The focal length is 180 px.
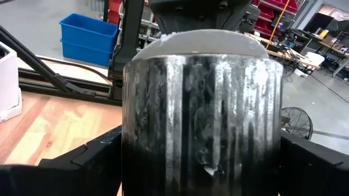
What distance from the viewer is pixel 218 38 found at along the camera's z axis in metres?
0.075

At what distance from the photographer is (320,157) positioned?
6.3cm

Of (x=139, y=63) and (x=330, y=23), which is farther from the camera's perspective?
(x=330, y=23)

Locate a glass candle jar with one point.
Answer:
(202, 109)

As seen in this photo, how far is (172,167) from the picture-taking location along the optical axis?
0.064 metres

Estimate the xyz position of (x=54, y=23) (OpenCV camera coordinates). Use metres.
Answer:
(-1.811, -1.138, 2.619)

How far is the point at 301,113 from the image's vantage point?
1.623m

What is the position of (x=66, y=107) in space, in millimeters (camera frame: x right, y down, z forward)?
(-288, 21, 466)

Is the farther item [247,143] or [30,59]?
[30,59]

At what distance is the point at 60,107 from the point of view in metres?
0.456

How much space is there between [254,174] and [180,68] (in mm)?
48

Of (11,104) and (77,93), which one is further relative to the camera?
(77,93)

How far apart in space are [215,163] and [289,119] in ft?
6.310

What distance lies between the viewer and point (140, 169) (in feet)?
0.233

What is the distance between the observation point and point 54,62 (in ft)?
1.927

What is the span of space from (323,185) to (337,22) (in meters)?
6.305

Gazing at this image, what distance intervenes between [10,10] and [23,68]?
118.90 inches

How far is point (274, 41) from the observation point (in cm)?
286.9
